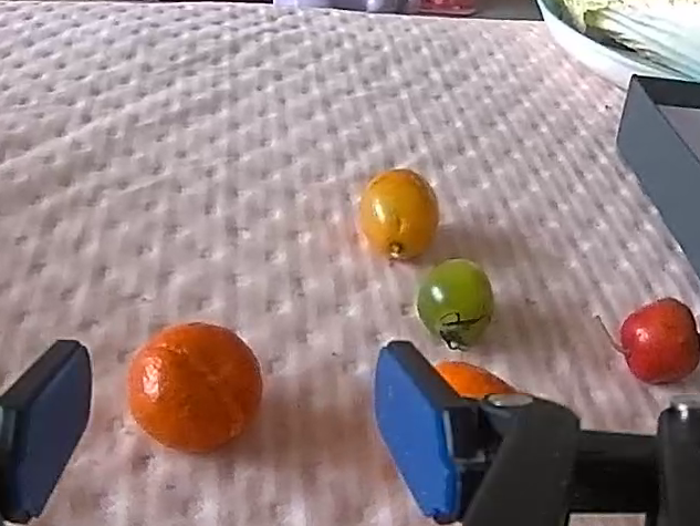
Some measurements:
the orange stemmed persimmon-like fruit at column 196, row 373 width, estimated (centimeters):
4.0
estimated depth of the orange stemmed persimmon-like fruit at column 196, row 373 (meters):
0.231
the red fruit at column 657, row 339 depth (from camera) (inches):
10.1
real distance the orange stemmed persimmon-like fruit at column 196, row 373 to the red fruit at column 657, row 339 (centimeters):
16.1
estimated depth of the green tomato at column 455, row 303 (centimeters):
27.7
